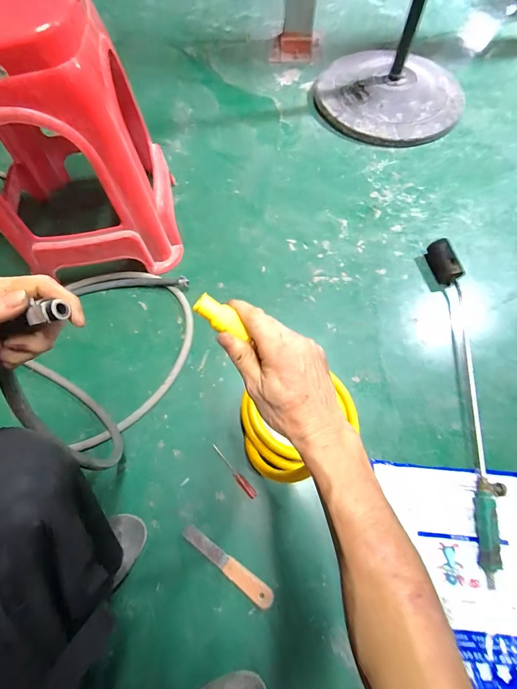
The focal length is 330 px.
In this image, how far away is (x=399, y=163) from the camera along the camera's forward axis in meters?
0.95

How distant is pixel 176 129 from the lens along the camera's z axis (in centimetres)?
99.8

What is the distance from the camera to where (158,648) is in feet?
1.72

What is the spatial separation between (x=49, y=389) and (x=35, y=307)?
0.54 metres

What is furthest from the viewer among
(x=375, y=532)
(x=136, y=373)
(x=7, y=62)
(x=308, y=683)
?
(x=136, y=373)

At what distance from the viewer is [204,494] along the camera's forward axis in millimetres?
617

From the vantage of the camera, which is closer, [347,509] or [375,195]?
[347,509]

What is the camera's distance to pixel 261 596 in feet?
1.74

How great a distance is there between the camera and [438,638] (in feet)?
0.70

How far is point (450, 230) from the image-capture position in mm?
858

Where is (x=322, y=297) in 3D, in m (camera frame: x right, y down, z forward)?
(0.151, -0.114, 0.779)

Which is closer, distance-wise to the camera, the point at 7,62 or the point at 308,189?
the point at 7,62

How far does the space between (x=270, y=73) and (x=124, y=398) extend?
1191mm

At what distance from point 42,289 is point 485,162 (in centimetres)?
119.6

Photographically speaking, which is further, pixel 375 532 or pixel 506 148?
pixel 506 148

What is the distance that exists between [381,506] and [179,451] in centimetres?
47.5

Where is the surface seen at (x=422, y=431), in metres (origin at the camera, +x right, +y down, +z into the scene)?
(0.322, 0.171, 0.660)

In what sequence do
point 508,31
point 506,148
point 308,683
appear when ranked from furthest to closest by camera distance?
point 508,31 → point 506,148 → point 308,683

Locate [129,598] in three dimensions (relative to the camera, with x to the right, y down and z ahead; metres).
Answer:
(-0.219, 0.429, 0.551)

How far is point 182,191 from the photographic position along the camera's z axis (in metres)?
0.90

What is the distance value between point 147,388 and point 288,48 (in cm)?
129.3

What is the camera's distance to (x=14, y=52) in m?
0.41

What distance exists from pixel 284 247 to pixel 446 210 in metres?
0.45
